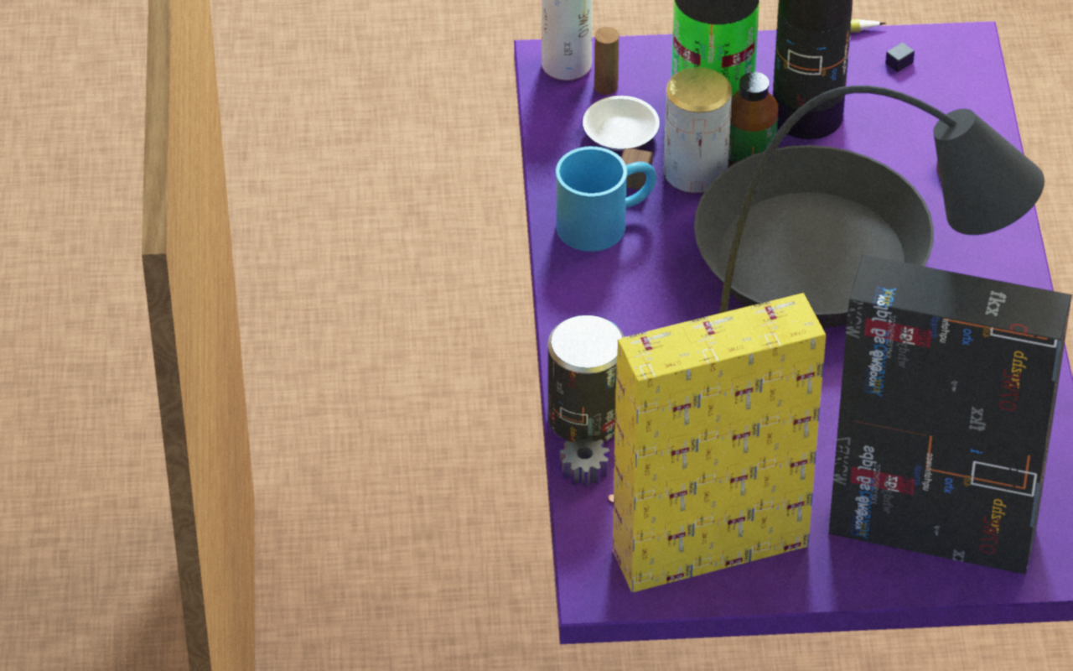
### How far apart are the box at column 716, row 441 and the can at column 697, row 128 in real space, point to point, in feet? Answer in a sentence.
The distance separating the box at column 716, row 441 and the can at column 697, row 128 is roughly 1.7 feet.

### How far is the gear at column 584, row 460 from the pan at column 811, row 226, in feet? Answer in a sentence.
Measured in 3D, the distance from the gear at column 584, row 460 to the pan at column 811, row 226 is 1.3 feet.

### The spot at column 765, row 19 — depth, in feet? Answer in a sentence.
The estimated depth of the spot at column 765, row 19 from the camera is 16.4 feet.

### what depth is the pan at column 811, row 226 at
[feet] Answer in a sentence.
The pan at column 811, row 226 lies at roughly 12.0 feet from the camera.

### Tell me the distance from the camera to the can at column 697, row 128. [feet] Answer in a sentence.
From the lens, the can at column 697, row 128 is about 11.9 feet away.

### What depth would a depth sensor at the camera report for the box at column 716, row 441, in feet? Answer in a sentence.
The box at column 716, row 441 lies at roughly 10.6 feet from the camera.

